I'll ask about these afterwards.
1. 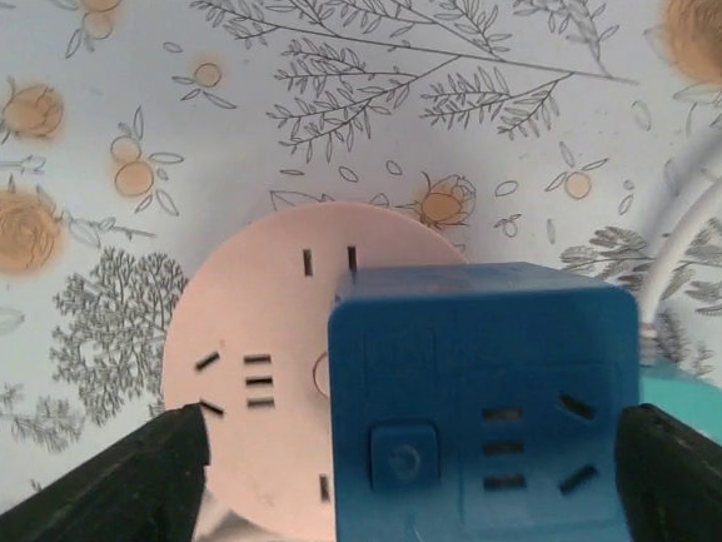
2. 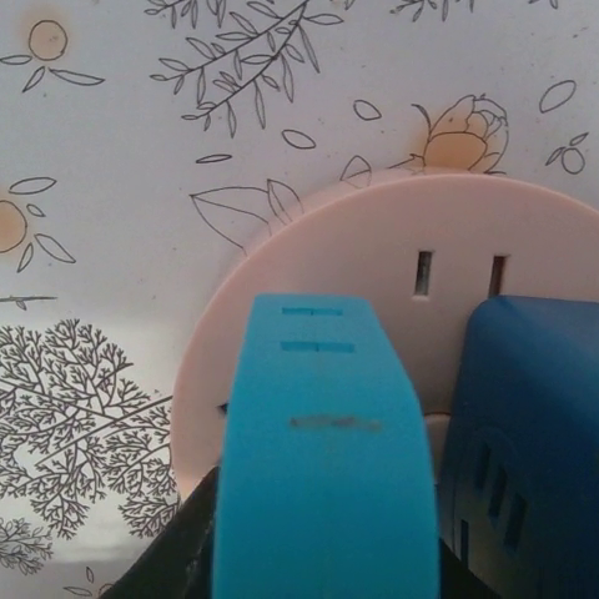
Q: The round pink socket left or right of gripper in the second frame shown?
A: Right
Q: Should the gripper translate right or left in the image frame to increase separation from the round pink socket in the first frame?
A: Right
